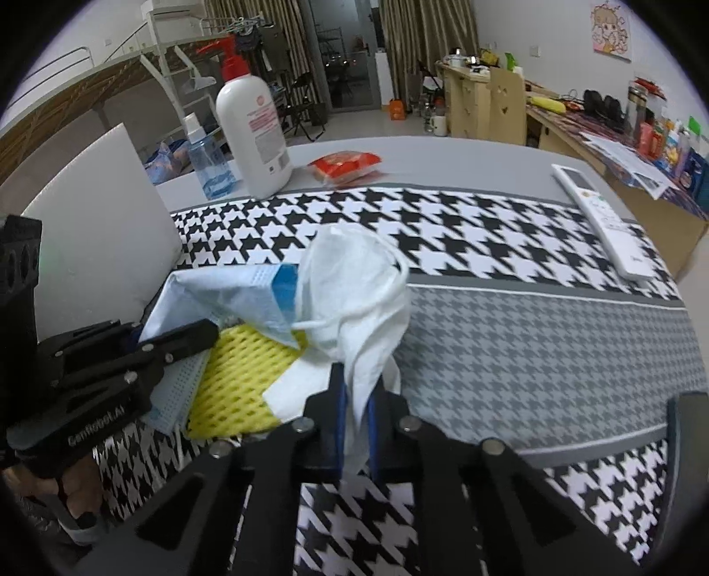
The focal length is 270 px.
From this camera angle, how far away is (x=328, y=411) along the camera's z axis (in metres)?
0.087

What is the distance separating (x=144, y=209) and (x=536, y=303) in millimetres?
330

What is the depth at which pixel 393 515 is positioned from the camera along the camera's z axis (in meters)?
0.098

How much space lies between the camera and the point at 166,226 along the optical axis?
0.707ft

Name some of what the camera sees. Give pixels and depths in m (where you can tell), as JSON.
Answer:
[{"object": "white remote", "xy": [603, 213]}, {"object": "white sheet", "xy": [297, 390], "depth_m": 0.129}, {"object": "white mask", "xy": [355, 284], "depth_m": 0.105}, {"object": "blue mask", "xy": [231, 293], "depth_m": 0.128}]

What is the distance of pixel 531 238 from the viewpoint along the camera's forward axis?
191 millimetres

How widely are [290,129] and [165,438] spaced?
3534 millimetres

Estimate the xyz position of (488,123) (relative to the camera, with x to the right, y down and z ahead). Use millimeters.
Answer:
(769, -1035, 1183)

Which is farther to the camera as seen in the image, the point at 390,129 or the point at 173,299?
the point at 390,129

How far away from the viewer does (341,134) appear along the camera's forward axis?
2485 mm

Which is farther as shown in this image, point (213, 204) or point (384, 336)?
point (213, 204)

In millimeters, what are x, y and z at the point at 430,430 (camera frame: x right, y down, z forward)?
(23, 40, 75)

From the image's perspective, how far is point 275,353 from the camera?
14.8 centimetres

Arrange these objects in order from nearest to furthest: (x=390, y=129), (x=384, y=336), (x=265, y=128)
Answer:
(x=384, y=336) → (x=265, y=128) → (x=390, y=129)

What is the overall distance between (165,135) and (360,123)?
2126 mm

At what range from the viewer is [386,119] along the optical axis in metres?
2.649

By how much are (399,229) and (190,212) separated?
29.8cm

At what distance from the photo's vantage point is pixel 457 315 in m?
0.160
